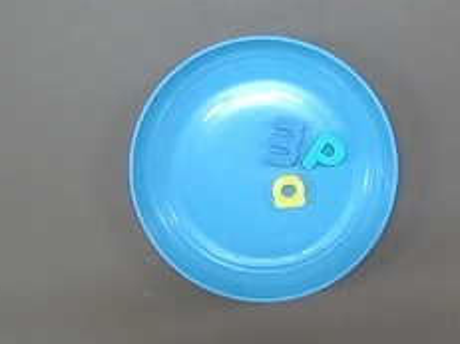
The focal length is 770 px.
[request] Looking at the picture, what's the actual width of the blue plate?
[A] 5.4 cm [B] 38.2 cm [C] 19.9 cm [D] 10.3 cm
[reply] [C]
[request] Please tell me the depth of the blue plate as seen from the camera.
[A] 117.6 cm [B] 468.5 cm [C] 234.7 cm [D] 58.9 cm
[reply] [D]
